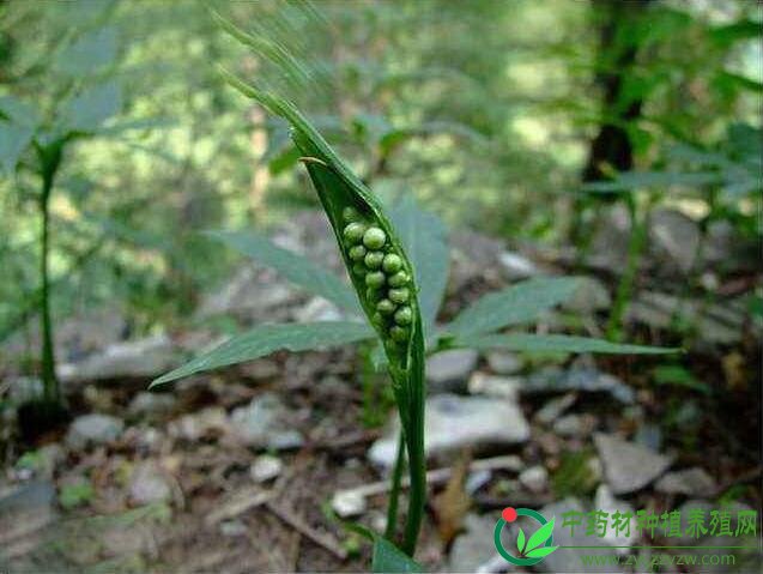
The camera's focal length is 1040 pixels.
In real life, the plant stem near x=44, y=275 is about 7.6cm long.
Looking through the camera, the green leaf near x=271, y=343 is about 21.9cm away.
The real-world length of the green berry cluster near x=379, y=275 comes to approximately 2.8cm.
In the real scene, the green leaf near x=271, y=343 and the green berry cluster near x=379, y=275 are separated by 3.2cm, point to point.
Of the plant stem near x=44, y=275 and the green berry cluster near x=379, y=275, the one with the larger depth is the plant stem.
